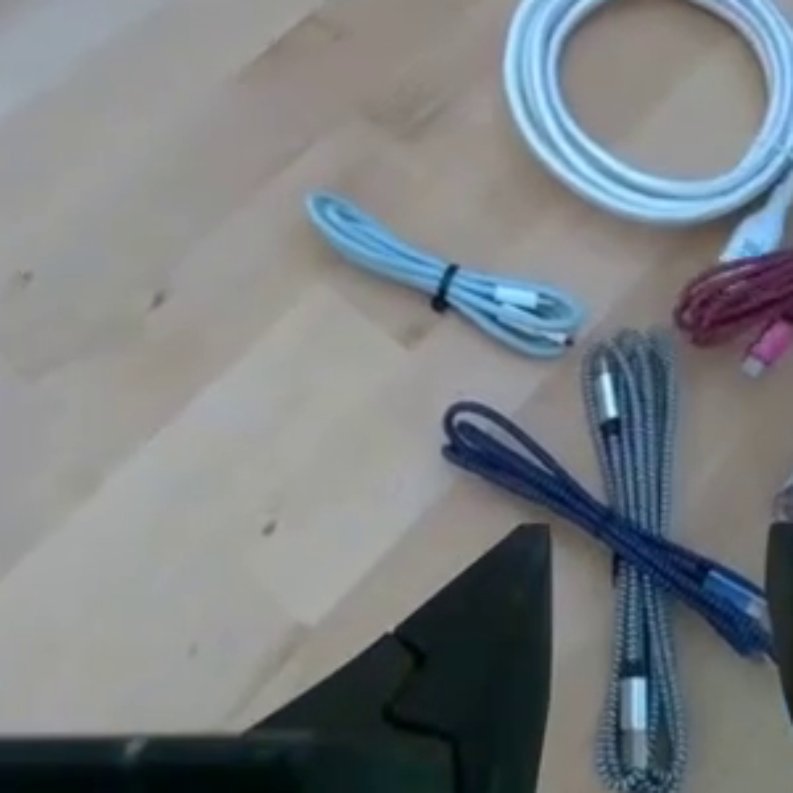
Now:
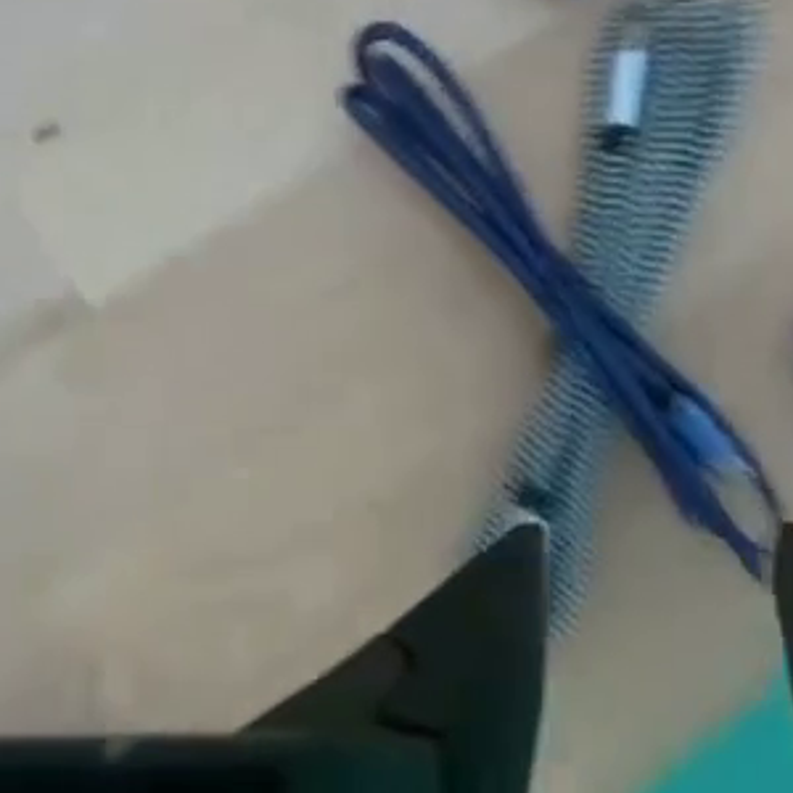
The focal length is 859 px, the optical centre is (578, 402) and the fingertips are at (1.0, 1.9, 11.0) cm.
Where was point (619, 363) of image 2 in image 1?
[662, 560]
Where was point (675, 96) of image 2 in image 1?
[637, 391]
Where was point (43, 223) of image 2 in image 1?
[274, 583]
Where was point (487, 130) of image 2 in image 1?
[537, 446]
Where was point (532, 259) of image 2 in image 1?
[588, 513]
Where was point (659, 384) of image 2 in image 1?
[691, 567]
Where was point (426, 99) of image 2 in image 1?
[494, 439]
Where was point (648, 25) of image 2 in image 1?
[610, 356]
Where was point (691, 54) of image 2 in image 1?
[639, 364]
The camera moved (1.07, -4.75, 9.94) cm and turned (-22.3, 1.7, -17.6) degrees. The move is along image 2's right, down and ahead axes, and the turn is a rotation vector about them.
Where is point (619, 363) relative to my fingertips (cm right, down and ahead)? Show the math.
Same point in image 1: (662, 560)
Lens distortion: small
With the camera's turn undone = (662, 560) rotated by (22.3, -1.7, 17.6) degrees = (636, 241)
Disparity in y = 241 - 363 = -122 px
Pixels from centre = 241 - 402 = -161 px
Depth = (focal length * move down - pixels from centre * move ahead) / disparity = (859 * (-4.75) - (-161) * 9.94) / (-122) = (-4080.25 - (-1600.34)) / (-122) = -2479.91 / (-122) = 20.3 cm
Right of the camera = (x - centre x) * depth / focal length = (619 - 578) * 20.3 / 859 = 1.0 cm
Down from the camera = (y - centre y) * depth / focal length = (363 - 402) * 20.3 / 859 = -0.9 cm
From the fingertips = (right, down, depth) - fingertips = (1.0, -0.9, 20.3) - (1.0, 1.9, 11.0) = (0.0, -2.8, 9.3) cm
Between the fingers? no
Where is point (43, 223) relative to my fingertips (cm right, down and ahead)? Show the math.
Same point in image 1: (274, 583)
Lens distortion: small
With the camera's turn undone = (274, 583) rotated by (22.3, -1.7, 17.6) degrees = (251, 142)
Disparity in x = 251 - 43 = 208 px
Pixels from centre = 251 - 578 = -327 px
Depth = (focal length * move right - pixels from centre * move ahead) / disparity = (859 * 1.07 - (-327) * 9.94) / 208 = (919.13 - (-3250.38)) / 208 = 4169.51 / 208 = 20.0 cm
Right of the camera = (x - centre x) * depth / focal length = (43 - 578) * 20.0 / 859 = -12.5 cm
Down from the camera = (y - centre y) * depth / focal length = (223 - 402) * 20.0 / 859 = -4.2 cm
From the fingertips = (right, down, depth) - fingertips = (-12.5, -4.2, 20.0) - (1.0, 1.9, 11.0) = (-13.5, -6.1, 9.0) cm
Between the fingers? no
